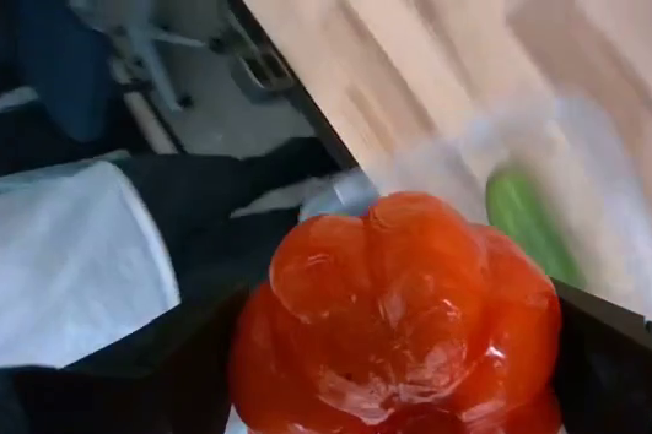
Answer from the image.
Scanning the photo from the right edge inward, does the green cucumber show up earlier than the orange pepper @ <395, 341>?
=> Yes.
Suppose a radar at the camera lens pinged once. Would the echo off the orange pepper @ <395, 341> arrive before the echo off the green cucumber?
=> Yes.
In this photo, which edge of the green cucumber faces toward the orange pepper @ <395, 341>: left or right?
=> Left.
